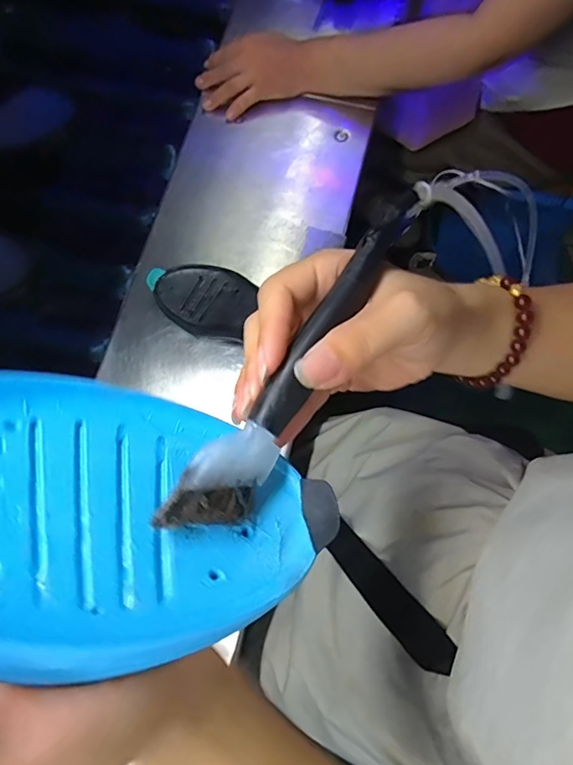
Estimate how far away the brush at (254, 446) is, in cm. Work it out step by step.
Edges: (409, 199), (187, 526)
True span across the view: about 16.3 cm
Apparent span = sqrt((409 - 187)^2 + (526 - 199)^2) = 395 px
Focal length: about 480 px
Depth = focal length * true span / apparent span = 480 * 16.3 / 395 = 19.8 cm
